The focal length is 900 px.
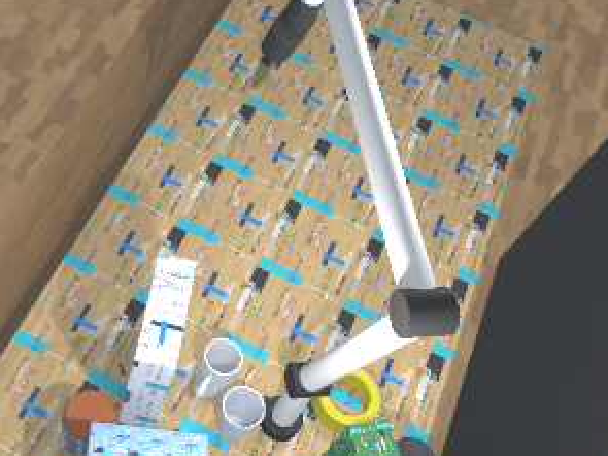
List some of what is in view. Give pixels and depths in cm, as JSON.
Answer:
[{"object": "jar", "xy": [81, 417], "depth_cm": 141.3}]

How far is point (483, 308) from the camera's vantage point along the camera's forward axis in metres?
2.878

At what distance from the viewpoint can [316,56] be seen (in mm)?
2086

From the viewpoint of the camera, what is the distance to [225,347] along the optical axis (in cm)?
157.1

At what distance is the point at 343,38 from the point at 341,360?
442 mm

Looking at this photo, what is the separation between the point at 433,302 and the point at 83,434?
2.155 ft

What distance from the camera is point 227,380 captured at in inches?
60.77

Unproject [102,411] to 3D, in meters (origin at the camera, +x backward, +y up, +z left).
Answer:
(-1.427, -0.292, 0.320)

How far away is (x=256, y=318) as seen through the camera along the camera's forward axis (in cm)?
170.6

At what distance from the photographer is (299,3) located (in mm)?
1423

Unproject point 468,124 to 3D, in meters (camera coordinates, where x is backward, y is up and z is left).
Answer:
(-2.089, 0.234, -0.366)

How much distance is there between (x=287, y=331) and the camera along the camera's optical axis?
1710 millimetres

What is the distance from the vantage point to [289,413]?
1522 millimetres
